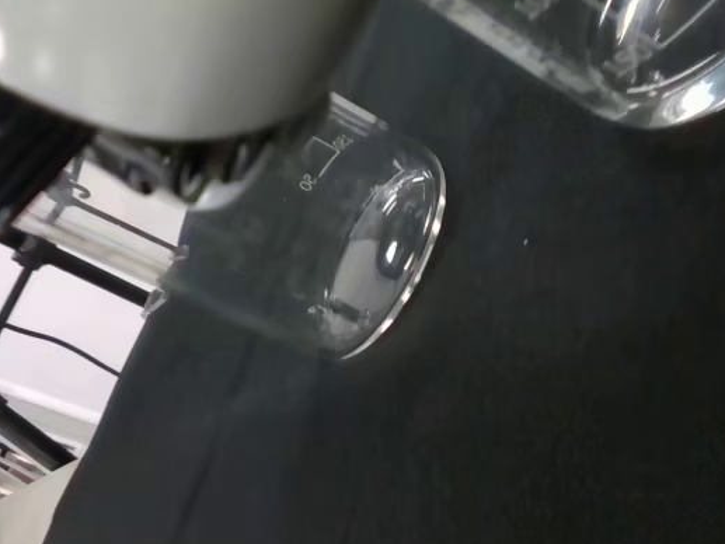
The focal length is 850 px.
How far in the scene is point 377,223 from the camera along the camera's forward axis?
234 millimetres

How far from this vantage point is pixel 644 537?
111 mm

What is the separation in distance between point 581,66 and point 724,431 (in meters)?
0.060

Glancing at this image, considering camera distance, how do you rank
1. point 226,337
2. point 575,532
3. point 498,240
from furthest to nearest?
point 226,337 > point 498,240 > point 575,532

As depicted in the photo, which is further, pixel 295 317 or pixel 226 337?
pixel 226 337

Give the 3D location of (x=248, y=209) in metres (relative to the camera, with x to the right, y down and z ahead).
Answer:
(-0.030, -0.016, 0.222)

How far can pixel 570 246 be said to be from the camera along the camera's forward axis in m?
0.155

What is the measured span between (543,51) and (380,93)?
6.40 inches

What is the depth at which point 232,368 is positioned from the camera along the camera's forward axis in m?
0.306

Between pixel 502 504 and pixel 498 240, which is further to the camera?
pixel 498 240

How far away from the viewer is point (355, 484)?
185 millimetres

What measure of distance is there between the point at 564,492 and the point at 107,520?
284 millimetres

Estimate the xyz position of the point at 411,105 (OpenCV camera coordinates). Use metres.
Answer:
(0.015, -0.050, 0.262)

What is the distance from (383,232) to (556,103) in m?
0.062

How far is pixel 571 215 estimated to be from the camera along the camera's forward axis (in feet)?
0.522

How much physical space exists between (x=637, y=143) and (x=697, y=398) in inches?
2.13

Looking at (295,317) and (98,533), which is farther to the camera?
(98,533)

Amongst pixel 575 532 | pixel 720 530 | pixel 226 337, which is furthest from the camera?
pixel 226 337

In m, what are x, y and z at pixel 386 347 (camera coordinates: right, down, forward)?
(0.006, 0.018, 0.203)

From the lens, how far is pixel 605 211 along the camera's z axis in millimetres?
151

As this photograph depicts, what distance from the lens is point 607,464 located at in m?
0.122

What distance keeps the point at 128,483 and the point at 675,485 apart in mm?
294

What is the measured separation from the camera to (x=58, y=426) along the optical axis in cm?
184.5
